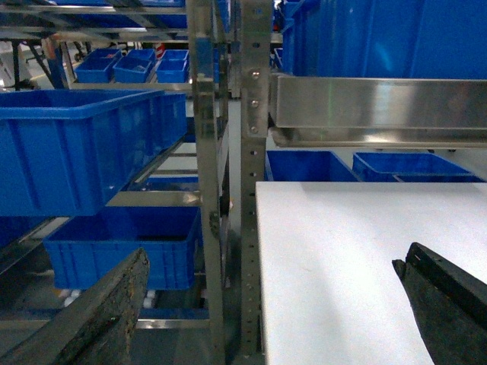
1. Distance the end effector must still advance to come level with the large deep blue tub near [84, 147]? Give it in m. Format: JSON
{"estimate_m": 0.352}
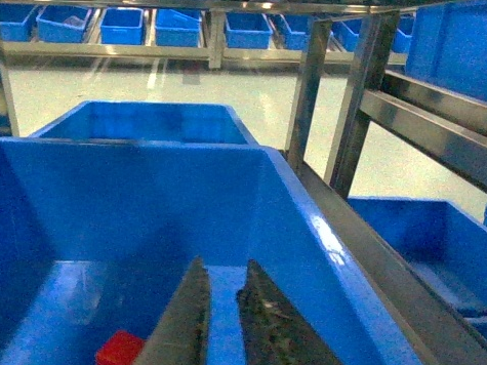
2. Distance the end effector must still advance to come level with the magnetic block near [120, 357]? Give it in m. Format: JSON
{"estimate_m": 0.155}
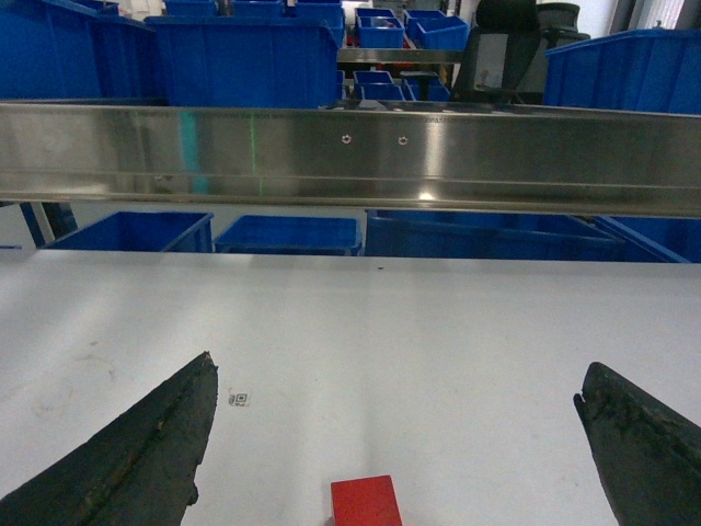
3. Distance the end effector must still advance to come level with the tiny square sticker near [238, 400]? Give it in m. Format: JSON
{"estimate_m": 0.169}
